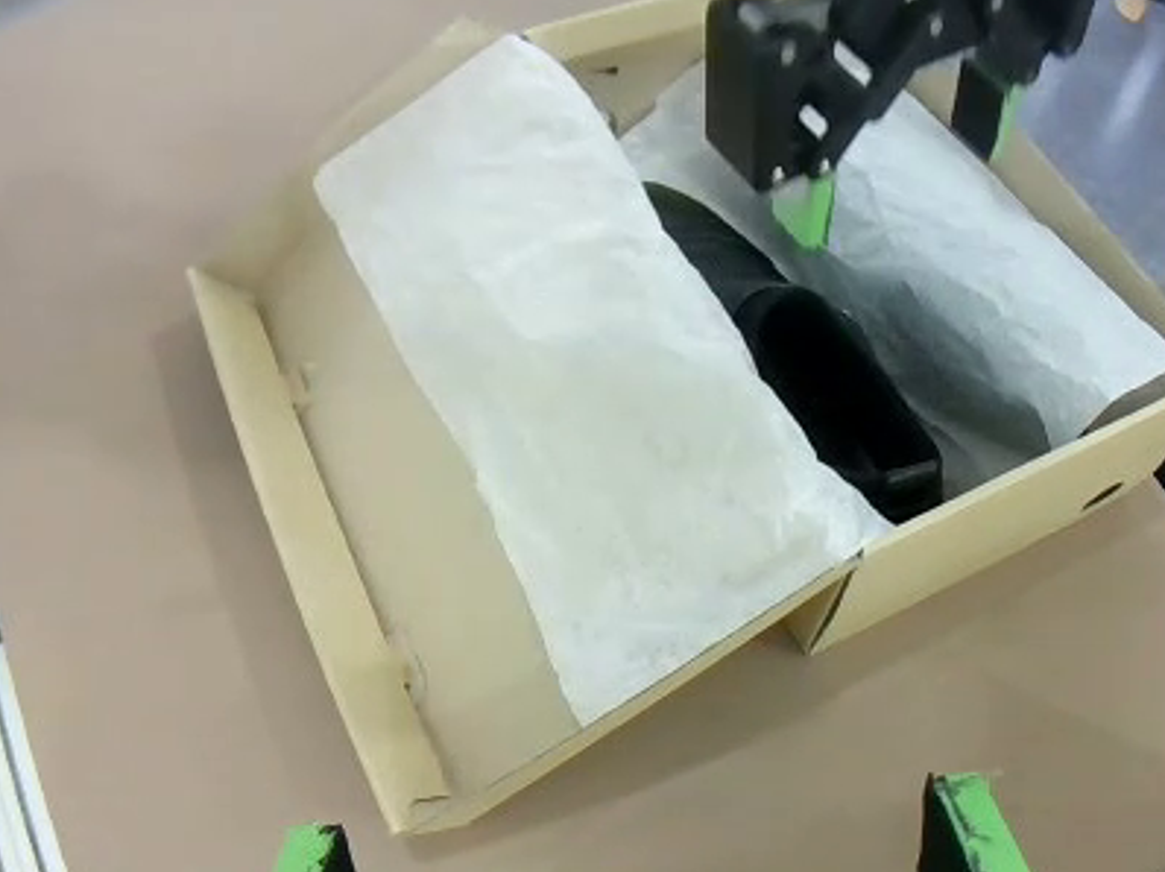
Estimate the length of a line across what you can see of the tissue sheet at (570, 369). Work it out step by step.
Real size ≈ 13.3 cm
Edges: (459, 447), (700, 280)
Size in the image = sqrt((700 - 459)^2 + (447 - 280)^2) = 293 px
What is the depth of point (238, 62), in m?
0.671
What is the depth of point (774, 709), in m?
0.485
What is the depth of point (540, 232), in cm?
47.4
